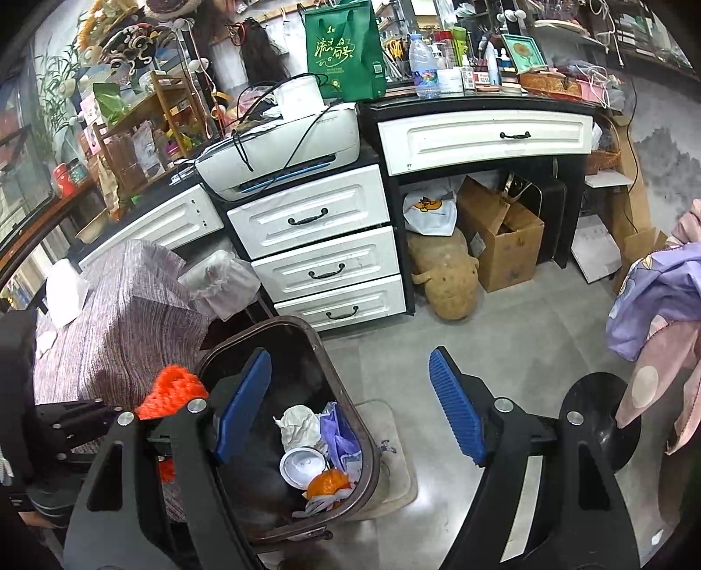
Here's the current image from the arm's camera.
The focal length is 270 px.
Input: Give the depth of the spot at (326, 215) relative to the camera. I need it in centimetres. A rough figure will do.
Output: 71cm
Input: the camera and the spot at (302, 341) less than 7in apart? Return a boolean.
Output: false
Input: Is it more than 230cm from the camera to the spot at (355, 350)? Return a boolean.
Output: false
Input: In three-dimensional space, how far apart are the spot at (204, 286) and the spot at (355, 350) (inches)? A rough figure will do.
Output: 22in
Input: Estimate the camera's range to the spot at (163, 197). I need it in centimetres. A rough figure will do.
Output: 62cm
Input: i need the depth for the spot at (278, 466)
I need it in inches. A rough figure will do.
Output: 17in
